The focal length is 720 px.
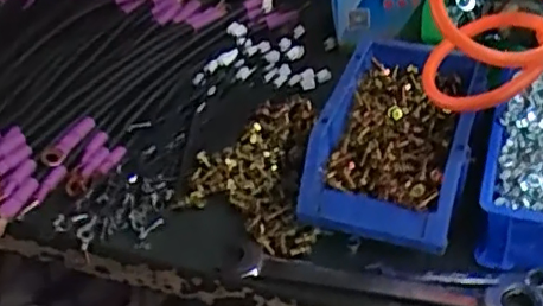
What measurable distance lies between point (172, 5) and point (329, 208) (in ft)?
1.172

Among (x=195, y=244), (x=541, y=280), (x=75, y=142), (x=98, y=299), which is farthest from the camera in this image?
(x=98, y=299)

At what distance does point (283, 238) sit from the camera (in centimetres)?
55.5

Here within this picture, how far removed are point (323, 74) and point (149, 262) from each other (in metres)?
0.264

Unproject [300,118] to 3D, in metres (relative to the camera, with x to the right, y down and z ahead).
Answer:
(0.026, -0.032, 0.652)

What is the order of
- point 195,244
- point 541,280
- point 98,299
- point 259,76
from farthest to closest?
point 98,299 → point 259,76 → point 195,244 → point 541,280

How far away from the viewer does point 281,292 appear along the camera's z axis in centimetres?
51.4

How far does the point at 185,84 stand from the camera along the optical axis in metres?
0.705

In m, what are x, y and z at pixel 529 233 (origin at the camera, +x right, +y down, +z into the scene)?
(0.181, 0.056, 0.499)

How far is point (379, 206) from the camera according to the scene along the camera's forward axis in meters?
0.526

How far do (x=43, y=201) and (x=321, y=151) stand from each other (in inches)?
9.08

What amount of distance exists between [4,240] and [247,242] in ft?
0.642

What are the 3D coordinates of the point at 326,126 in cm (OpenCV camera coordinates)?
(4.2, -2.0, 54.9)

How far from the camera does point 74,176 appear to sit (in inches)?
24.08

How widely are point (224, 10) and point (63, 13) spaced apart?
172 millimetres

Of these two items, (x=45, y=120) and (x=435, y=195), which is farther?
(x=45, y=120)

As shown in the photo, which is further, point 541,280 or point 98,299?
point 98,299

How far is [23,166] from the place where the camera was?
2.006 ft

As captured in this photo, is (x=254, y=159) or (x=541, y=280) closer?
(x=541, y=280)

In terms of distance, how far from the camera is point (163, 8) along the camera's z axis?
0.789 m

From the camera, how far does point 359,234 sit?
0.531 metres

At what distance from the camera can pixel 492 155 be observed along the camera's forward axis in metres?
0.522

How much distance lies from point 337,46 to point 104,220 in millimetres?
301
